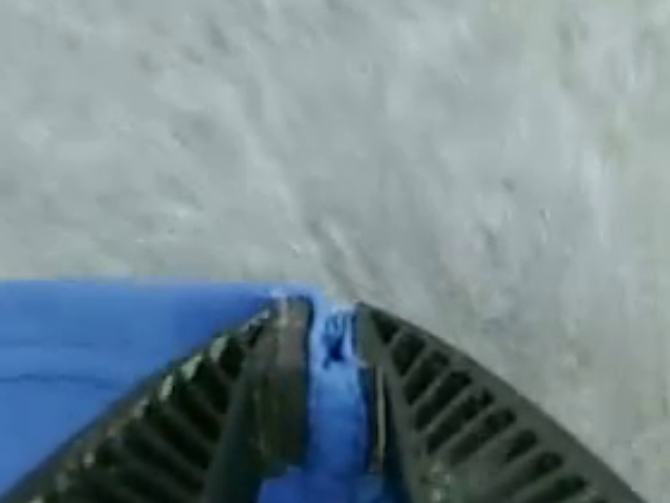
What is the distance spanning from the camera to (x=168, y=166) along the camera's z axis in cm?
21.0

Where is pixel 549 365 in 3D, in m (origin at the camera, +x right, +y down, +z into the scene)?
(0.044, 0.023, 0.226)

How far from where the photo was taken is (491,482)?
0.320ft

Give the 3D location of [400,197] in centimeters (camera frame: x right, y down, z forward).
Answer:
(1.3, -1.1, 21.7)

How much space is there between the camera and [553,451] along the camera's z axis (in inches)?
3.91

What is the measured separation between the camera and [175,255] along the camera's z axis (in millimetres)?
213

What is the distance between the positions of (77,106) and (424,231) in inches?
2.82

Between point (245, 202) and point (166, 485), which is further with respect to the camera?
point (245, 202)

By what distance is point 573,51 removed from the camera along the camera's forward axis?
0.219m

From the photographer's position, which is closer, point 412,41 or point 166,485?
point 166,485

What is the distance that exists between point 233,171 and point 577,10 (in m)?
0.077

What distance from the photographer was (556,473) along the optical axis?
96 millimetres

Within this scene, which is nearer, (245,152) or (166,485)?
(166,485)

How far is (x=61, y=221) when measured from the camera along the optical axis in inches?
8.22

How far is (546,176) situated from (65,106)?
9.6cm

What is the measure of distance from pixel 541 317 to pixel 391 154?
1.81 inches

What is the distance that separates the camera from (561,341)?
225 millimetres

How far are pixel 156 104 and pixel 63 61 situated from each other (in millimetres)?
19

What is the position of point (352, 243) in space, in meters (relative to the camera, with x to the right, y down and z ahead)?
(0.004, -0.002, 0.217)

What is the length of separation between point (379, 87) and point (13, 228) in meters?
0.075

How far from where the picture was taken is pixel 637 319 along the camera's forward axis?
0.227 m
